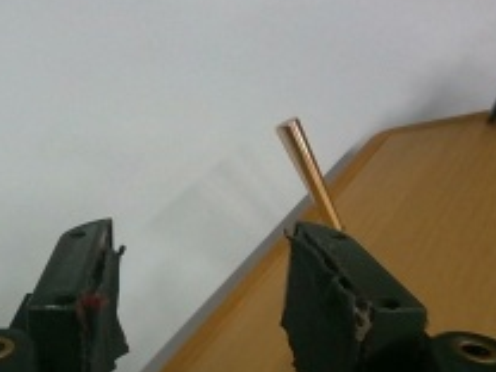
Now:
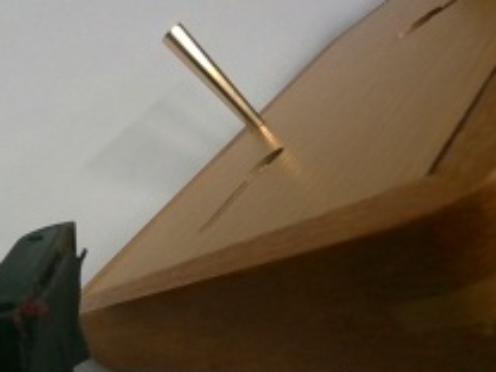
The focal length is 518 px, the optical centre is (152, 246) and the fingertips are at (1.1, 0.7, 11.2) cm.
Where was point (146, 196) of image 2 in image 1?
[204, 262]
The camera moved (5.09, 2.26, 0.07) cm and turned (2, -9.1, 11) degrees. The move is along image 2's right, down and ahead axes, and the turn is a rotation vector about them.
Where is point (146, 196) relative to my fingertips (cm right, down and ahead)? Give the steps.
Same point in image 1: (204, 262)
Lens distortion: small
Corrected for the turn = (204, 262) rotated by (-2, 9.1, -11) degrees = (293, 262)
Parallax in x = 293 - 146 = 147 px
Pixels from centre = 293 - 152 = 141 px
Depth = (focal length * move right - pixels from centre * move ahead) / parallax = (518 * 5.09 - 141 * 0.07) / 147 = (2636.62 - 9.87) / 147 = 2626.75 / 147 = 17.9 cm
Right of the camera = (x - centre x) * depth / focal length = (146 - 152) * 17.9 / 518 = -0.2 cm
Down from the camera = (y - centre y) * depth / focal length = (196 - 246) * 17.9 / 518 = -1.7 cm
Offset = (right, down, depth) - fingertips = (-0.2, -1.7, 17.9) - (1.1, 0.7, 11.2) = (-1.3, -2.4, 6.7) cm
Would closing now pinch that exact spot? no
